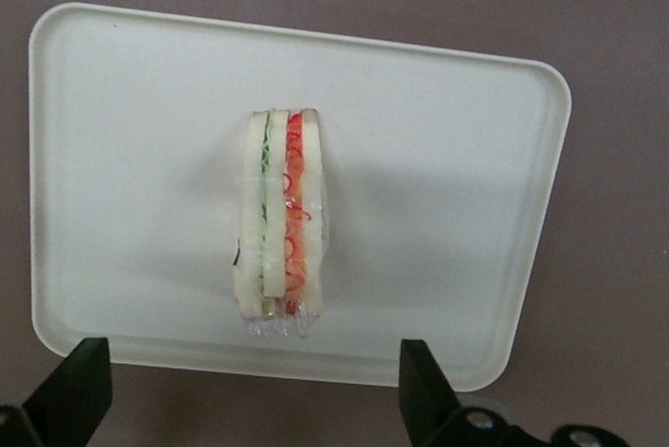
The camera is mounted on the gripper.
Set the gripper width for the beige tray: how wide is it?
10.6 inches
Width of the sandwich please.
2.1 inches
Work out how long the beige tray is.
15.2 inches
